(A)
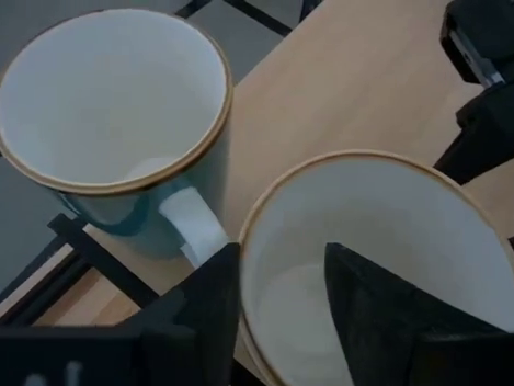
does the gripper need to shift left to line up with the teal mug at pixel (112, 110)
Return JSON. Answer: {"estimate": true}
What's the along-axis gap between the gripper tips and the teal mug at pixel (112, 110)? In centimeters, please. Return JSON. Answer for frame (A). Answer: {"estimate_cm": 4.5}
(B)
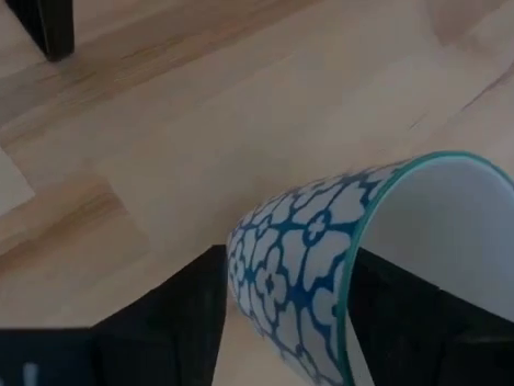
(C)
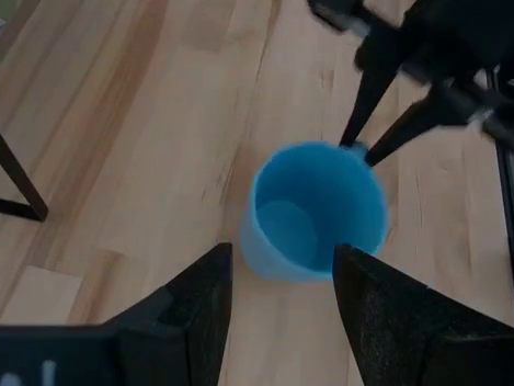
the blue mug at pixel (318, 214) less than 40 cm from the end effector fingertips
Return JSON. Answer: {"estimate": true}
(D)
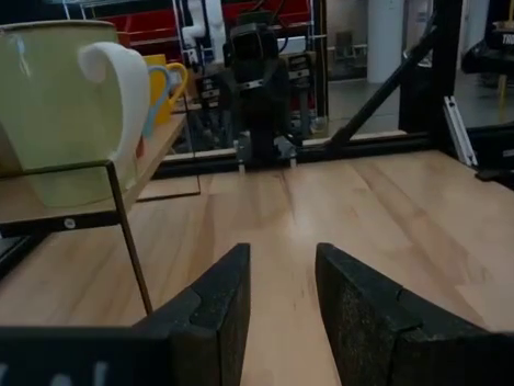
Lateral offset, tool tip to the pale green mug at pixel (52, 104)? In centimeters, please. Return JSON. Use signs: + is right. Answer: {"right_cm": -14.4}
